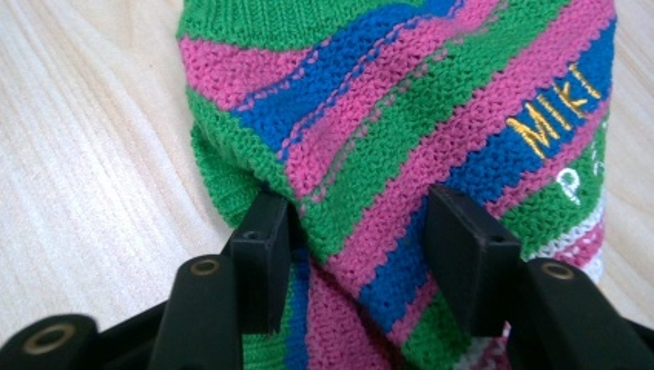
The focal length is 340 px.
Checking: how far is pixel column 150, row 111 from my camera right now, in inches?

4.6

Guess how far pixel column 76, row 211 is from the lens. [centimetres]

10.7

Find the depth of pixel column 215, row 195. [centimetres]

9.7

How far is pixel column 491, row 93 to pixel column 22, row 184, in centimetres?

14.3

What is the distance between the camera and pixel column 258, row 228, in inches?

2.8

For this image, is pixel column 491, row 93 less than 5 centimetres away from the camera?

No

